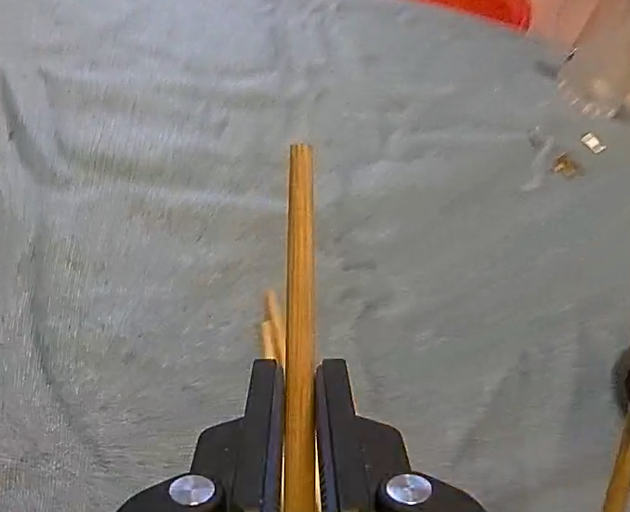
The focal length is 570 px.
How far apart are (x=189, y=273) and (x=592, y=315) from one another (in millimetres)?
257

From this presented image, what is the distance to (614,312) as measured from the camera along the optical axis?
354 mm

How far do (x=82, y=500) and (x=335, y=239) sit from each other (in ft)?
0.635

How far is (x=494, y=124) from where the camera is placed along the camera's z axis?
0.454 m

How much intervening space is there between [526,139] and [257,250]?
0.899 ft

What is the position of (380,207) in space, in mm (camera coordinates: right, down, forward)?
(40, -30, 350)

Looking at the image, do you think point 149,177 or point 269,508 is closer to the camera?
point 269,508

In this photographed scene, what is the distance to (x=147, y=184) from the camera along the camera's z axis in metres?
0.307

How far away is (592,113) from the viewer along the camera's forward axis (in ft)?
1.738

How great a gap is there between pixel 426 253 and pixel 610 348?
0.140 meters

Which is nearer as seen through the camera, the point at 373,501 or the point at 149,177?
the point at 373,501

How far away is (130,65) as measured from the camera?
0.370m

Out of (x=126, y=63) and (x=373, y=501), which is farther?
(x=126, y=63)

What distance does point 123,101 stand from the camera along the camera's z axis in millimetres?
343

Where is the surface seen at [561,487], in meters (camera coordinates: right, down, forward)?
(0.129, 0.122, 0.262)

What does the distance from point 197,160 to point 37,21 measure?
191mm

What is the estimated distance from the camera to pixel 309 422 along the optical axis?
0.357 feet

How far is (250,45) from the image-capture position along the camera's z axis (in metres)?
0.423

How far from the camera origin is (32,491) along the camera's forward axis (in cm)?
19.3

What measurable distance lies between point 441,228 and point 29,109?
0.890 ft

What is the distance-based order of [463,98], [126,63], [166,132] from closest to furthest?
[166,132] < [126,63] < [463,98]

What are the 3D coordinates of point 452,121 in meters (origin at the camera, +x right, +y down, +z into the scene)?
(0.109, -0.106, 0.436)

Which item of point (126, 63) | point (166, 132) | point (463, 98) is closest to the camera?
point (166, 132)
